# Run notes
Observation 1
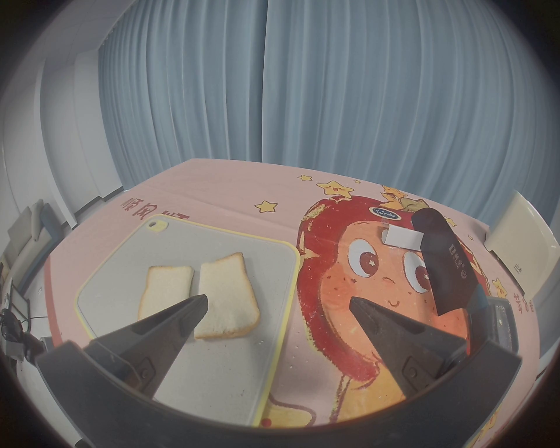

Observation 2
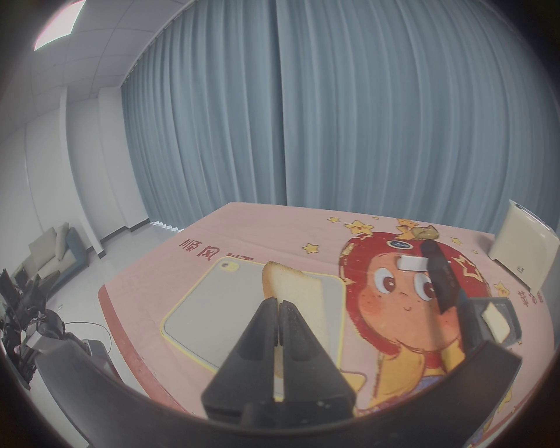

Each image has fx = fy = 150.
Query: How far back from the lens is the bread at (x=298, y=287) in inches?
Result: 4.3 inches
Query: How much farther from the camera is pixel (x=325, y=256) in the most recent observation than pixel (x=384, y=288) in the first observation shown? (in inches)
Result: 6.6 inches
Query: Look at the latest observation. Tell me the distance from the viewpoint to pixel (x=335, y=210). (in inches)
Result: 40.1 inches
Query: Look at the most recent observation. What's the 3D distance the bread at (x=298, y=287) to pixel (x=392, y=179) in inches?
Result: 37.8 inches
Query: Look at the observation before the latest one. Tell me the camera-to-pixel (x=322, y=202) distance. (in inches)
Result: 10.5 inches
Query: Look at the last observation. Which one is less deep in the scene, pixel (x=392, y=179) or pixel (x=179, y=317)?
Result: pixel (x=179, y=317)
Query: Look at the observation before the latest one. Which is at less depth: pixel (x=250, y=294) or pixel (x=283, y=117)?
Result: pixel (x=250, y=294)
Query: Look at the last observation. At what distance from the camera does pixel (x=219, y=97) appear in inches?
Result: 37.0 inches
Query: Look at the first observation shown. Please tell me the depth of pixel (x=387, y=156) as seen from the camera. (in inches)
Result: 26.5 inches
